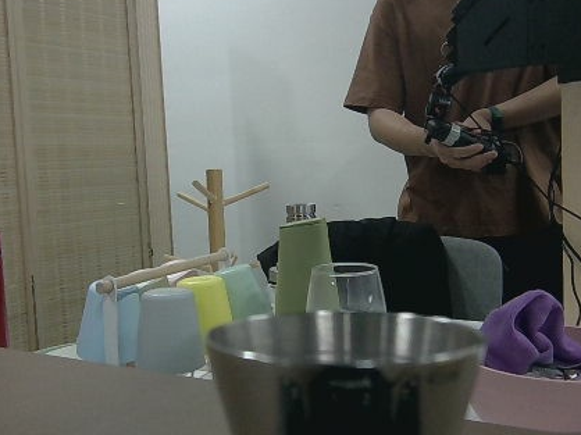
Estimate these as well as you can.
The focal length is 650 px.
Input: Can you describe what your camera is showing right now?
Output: I see a metal bowl-like container up close, with colorful cups on a rack, a clear glass, a green bottle-like object and a purple cloth behind it, while a person in a brown shirt stands in the background holding a device with cables.
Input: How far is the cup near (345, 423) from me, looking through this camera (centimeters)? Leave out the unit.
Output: 20
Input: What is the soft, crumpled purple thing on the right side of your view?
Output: It looks like a purple cloth.
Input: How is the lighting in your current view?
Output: The lighting is rather dim and muted, though the main objects can still be made out.
